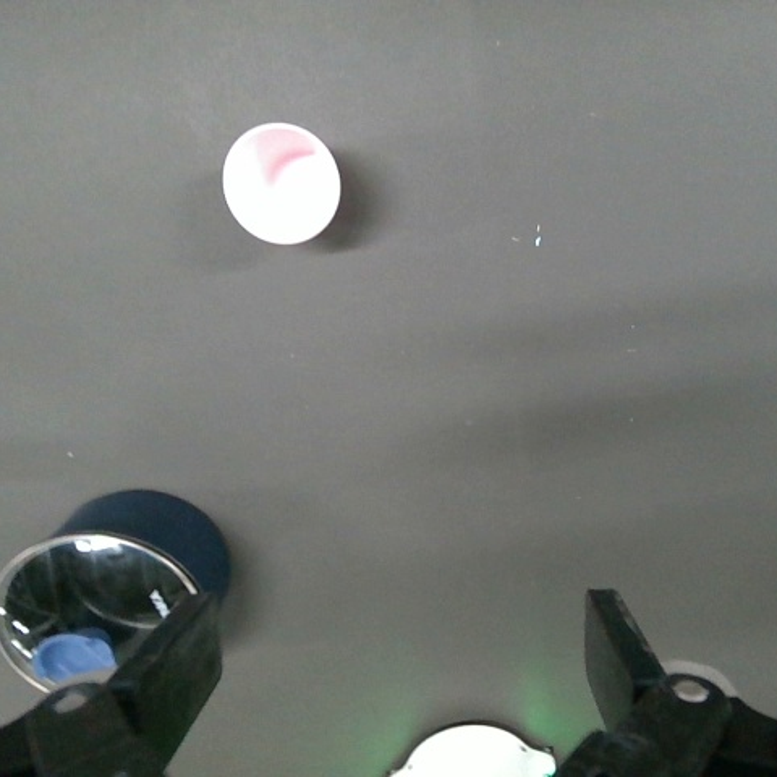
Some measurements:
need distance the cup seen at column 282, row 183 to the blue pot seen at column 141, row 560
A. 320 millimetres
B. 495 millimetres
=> A
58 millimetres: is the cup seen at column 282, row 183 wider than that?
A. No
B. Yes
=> B
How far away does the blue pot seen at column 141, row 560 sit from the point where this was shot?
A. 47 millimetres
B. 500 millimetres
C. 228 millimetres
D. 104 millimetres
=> B
